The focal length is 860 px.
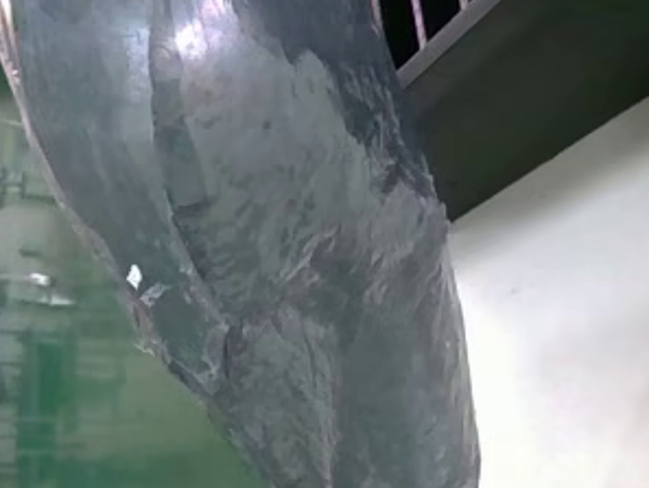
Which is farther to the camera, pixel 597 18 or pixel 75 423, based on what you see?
pixel 75 423

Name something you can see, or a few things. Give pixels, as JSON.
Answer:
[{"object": "packaging", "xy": [258, 191]}]

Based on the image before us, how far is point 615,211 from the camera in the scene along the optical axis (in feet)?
1.718

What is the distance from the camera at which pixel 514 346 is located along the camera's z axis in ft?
1.919

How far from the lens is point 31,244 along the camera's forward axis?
572.2 centimetres

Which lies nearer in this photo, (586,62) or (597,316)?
(586,62)

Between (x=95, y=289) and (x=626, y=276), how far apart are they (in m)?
4.085

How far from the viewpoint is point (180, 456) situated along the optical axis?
3.121 metres

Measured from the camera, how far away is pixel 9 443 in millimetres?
5680

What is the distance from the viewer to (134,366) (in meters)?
3.695

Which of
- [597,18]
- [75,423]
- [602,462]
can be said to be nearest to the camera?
[597,18]

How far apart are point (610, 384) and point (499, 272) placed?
0.413 ft

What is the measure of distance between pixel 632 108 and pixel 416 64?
0.485 ft

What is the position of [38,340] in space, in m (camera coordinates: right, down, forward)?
(-1.798, 0.603, 5.337)

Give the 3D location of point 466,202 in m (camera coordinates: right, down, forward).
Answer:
(0.103, -0.030, 0.628)

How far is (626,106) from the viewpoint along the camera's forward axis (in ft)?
1.708

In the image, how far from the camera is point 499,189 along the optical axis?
615 millimetres

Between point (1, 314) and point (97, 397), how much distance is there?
106.36 inches
